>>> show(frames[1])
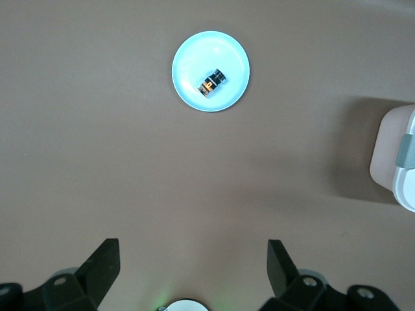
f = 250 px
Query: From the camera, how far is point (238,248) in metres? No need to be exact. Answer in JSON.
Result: {"value_m": 0.69}
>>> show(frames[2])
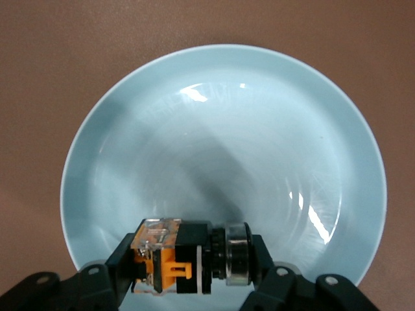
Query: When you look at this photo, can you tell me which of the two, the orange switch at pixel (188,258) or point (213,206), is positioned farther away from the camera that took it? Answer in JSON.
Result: {"value": "point (213,206)"}
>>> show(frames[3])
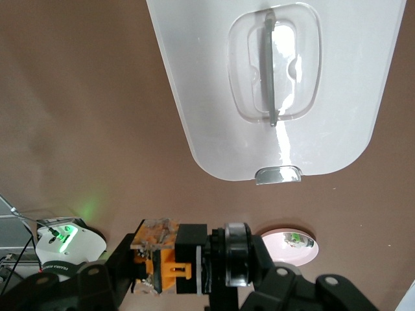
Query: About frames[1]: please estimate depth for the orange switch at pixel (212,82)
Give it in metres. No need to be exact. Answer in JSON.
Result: {"value_m": 0.58}
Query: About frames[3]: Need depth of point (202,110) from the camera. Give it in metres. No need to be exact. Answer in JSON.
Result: {"value_m": 0.31}
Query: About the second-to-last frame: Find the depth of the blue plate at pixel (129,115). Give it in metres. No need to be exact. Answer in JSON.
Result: {"value_m": 0.14}
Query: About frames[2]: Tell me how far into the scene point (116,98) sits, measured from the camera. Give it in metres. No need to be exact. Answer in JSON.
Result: {"value_m": 0.14}
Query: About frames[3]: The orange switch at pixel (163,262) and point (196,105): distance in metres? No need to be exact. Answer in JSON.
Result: {"value_m": 0.21}
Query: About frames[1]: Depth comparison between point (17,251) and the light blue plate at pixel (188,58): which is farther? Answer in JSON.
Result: {"value": "point (17,251)"}
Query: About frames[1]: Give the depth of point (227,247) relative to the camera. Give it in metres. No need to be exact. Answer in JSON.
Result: {"value_m": 0.69}
